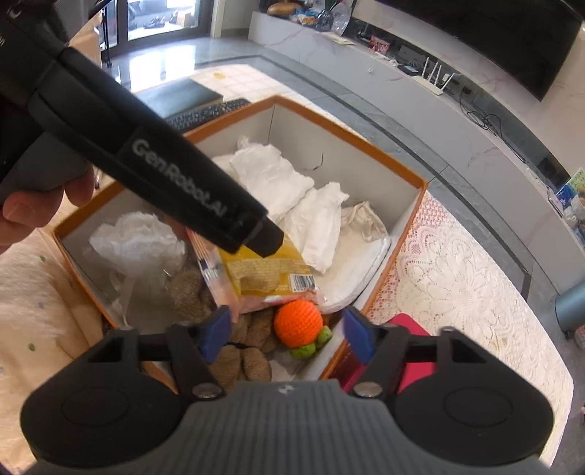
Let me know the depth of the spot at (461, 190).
48 in.
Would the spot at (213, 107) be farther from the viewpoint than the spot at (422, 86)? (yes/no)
No.
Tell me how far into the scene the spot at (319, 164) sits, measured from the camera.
13 in.
